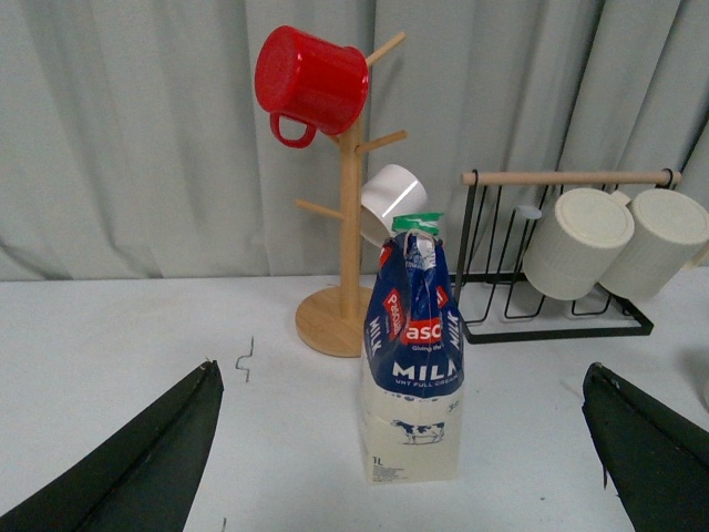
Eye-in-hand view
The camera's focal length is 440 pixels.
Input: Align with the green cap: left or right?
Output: right
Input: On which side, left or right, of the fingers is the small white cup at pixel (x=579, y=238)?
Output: right
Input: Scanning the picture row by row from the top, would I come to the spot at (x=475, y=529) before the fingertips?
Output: No
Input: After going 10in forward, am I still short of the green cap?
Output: No
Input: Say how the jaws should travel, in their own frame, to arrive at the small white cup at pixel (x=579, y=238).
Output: Right: 7.8in, down: 4.2in and forward: 11.4in
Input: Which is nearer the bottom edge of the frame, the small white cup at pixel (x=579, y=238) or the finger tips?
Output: The finger tips
